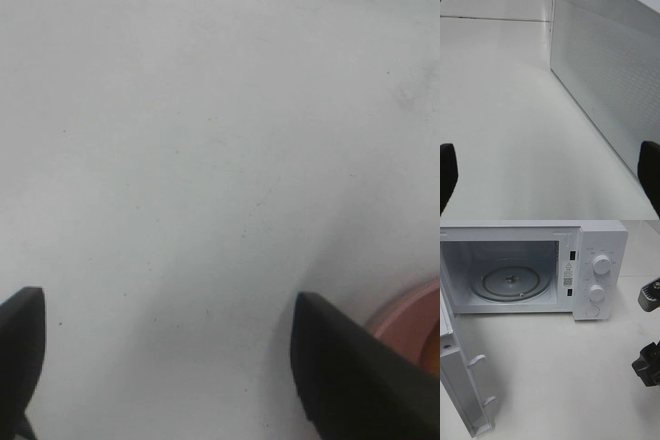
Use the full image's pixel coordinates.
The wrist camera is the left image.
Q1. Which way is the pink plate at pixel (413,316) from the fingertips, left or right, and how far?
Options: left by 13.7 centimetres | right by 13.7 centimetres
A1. right by 13.7 centimetres

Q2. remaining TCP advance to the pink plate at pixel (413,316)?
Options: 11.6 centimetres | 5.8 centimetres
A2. 11.6 centimetres

